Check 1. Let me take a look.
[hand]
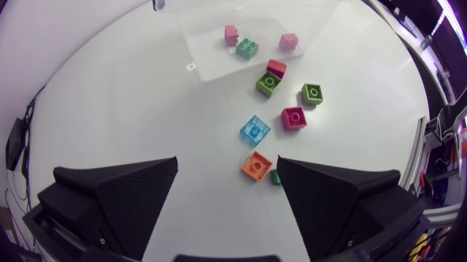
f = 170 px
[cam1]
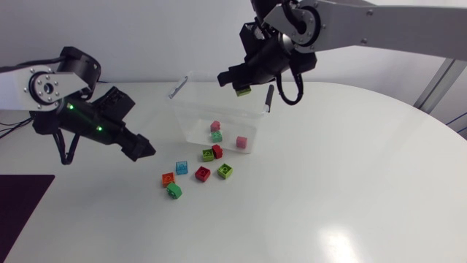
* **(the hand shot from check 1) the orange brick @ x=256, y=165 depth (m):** 0.220
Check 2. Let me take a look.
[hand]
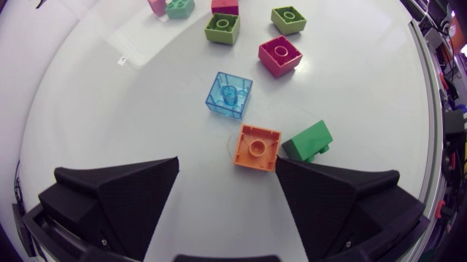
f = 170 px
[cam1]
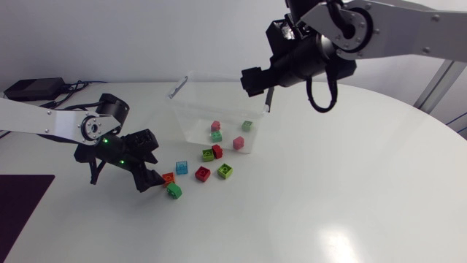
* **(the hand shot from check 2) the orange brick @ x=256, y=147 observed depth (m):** 0.125
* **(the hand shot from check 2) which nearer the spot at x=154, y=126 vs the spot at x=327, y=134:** spot at x=327, y=134
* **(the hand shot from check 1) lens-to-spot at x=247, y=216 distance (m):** 0.207
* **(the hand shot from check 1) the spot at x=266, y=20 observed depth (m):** 0.184
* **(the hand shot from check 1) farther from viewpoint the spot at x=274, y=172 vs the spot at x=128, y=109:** spot at x=128, y=109
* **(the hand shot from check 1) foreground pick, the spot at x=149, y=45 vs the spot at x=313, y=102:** spot at x=313, y=102
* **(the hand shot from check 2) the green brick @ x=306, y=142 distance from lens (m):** 0.110
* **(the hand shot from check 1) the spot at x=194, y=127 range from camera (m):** 0.255
